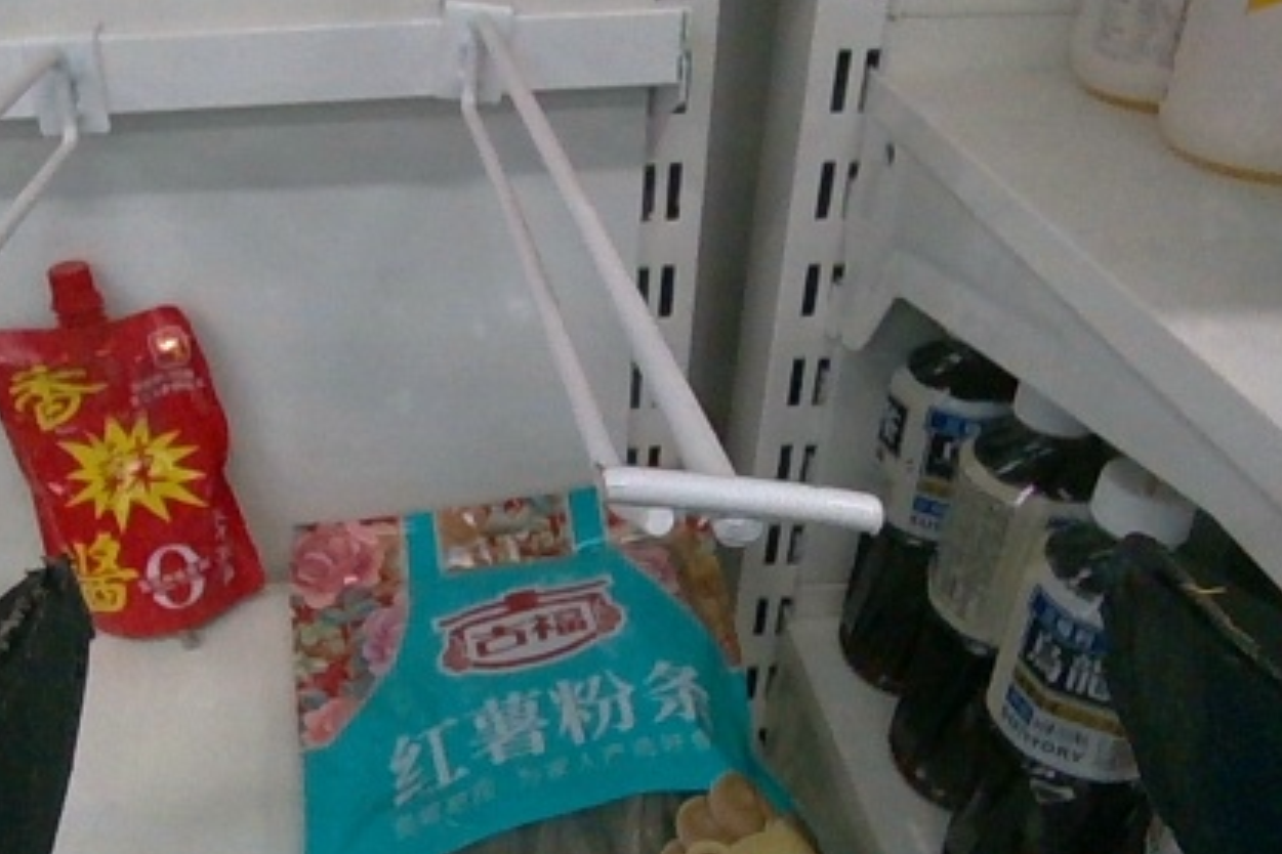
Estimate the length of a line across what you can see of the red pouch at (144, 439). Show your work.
Actual span ~ 9.1 cm
Opposite edges: (28, 482), (224, 410)
Apparent span = sqrt((224 - 28)**2 + (482 - 410)**2) = 209 px
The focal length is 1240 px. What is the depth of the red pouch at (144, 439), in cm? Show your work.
Distance = focal length * actual span / apparent span = 1240 * 9.1 / 209 = 54.0 cm
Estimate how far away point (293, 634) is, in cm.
54.5
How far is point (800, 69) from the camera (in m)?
0.52
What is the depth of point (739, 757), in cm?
45.5
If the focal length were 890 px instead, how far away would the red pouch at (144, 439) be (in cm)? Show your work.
Distance = focal length * actual span / apparent span = 890 * 9.1 / 209 = 38.8 cm
